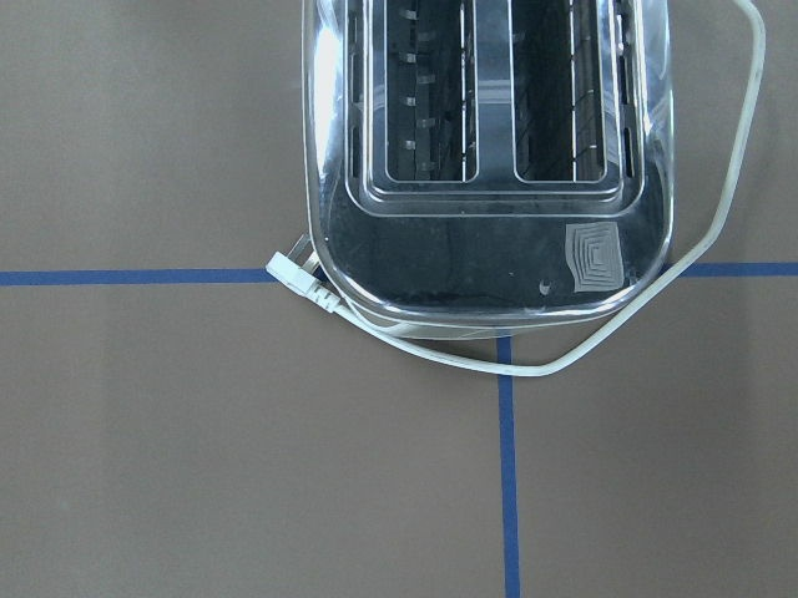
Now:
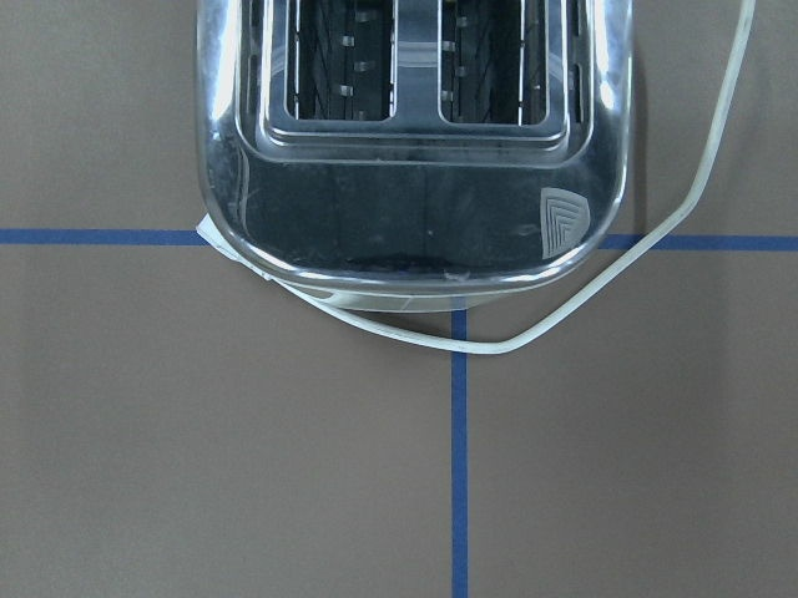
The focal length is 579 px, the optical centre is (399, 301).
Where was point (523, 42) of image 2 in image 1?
[574, 107]
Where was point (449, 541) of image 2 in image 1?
[501, 551]
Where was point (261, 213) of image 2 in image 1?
[368, 261]
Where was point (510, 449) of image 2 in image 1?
[555, 463]
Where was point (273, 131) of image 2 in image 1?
[376, 191]
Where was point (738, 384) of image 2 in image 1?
[763, 399]
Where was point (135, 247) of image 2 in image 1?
[206, 284]
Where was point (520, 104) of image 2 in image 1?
[574, 159]
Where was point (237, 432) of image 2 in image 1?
[303, 453]
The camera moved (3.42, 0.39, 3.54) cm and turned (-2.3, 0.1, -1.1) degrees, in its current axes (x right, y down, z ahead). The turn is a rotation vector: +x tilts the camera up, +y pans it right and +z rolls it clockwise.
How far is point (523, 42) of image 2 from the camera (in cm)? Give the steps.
Same point in image 1: (574, 107)
Lens distortion: small
Without the rotation = (574, 107) rotated by (2.3, -0.1, 1.1) degrees = (579, 84)
Shift in x = 579 - 523 = 56 px
Pixels from centre = 579 - 399 = 180 px
Depth = (focal length * move right - pixels from centre * move ahead) / shift = (579 * 3.42 - 180 * 3.54) / 56 = (1980.18 - 637.2) / 56 = 1342.98 / 56 = 24.0 cm
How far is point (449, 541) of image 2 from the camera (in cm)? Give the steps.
Same point in image 1: (501, 551)
Lens distortion: small
Without the rotation = (501, 551) rotated by (2.3, -0.1, 1.1) degrees = (494, 526)
Shift in x = 494 - 449 = 45 px
Pixels from centre = 494 - 399 = 95 px
Depth = (focal length * move right - pixels from centre * move ahead) / shift = (579 * 3.42 - 95 * 3.54) / 45 = (1980.18 - 336.3) / 45 = 1643.88 / 45 = 36.5 cm
